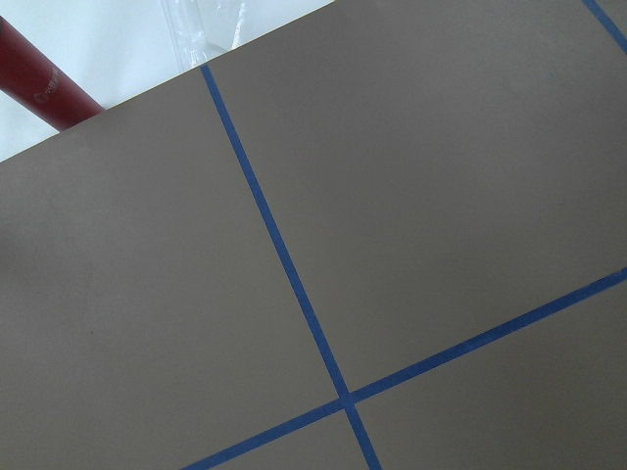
**Question:** Camera-to-red cylinder near (x=44, y=84) range? Give it in m. Roughly is fine. Just the number.
**Answer:** 0.46

**Question:** Who's farther from the camera here, the spot at (x=69, y=439) or the spot at (x=61, y=18)?
**Answer:** spot at (x=61, y=18)

**Question:** In this picture, how far from the camera is the spot at (x=232, y=349)? Give it in m. Roughly is fine. Just the number.
**Answer:** 0.42

**Question:** how far away is the spot at (x=282, y=241) from the camera in this shot
Give it in m. Roughly is fine. Just the number.
**Answer:** 0.44

**Question:** Which is nearer to the camera, would you say: the spot at (x=324, y=206) or the spot at (x=538, y=447)?
**Answer:** spot at (x=538, y=447)

